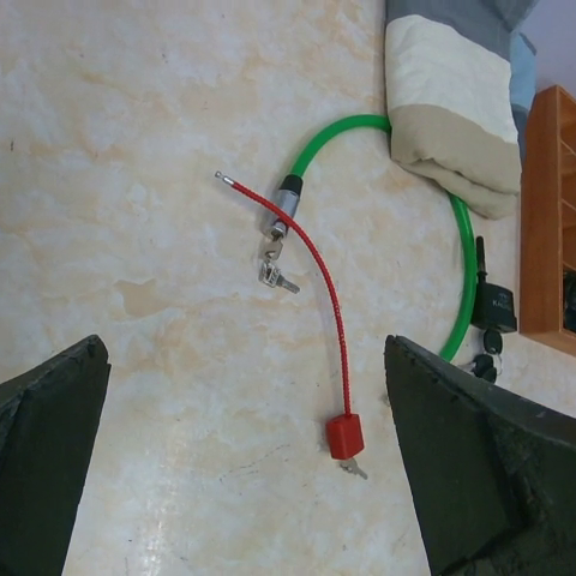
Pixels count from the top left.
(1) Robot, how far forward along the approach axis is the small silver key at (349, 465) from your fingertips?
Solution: 6.9 centimeters.
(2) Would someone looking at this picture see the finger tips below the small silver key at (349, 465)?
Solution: No.
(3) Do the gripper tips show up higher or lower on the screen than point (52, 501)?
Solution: Higher.
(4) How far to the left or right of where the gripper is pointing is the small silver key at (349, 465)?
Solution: Right 9.2 centimeters.
